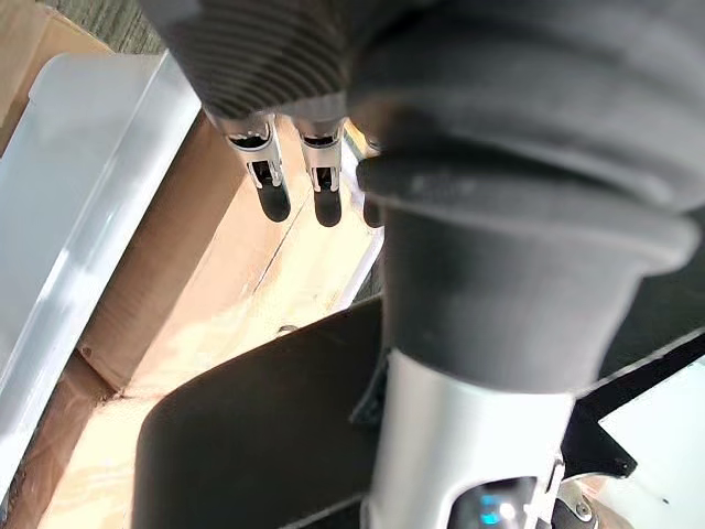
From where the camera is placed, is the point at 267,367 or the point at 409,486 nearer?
the point at 409,486

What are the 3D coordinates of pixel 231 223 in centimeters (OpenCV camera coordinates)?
(-10.9, -4.5, 28.0)

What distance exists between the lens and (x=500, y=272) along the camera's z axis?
0.168 ft

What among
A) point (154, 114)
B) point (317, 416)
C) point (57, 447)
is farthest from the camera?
point (57, 447)

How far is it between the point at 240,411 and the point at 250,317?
0.258 m

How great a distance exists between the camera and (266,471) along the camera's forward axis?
0.078 m

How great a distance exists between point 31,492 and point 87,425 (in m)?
0.076

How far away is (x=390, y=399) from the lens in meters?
0.065

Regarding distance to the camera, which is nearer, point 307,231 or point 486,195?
point 486,195

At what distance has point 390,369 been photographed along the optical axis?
0.064 metres

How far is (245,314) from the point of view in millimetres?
353

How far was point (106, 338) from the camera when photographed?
10.65 inches

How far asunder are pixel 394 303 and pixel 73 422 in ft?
1.079

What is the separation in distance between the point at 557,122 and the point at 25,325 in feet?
1.053

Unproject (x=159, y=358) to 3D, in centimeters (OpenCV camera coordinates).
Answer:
(-17.2, 6.9, 28.3)

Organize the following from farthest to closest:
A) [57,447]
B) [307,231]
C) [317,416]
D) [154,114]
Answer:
[307,231], [57,447], [154,114], [317,416]

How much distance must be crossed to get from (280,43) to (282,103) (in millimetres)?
20

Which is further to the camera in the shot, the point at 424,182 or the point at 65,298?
the point at 65,298

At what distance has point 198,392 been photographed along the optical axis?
4.10 inches

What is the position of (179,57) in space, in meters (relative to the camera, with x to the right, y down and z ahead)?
(-0.042, -0.050, 0.076)

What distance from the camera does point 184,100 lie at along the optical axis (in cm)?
22.7

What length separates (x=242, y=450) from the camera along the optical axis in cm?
8.2

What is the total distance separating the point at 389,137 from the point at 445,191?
15 mm
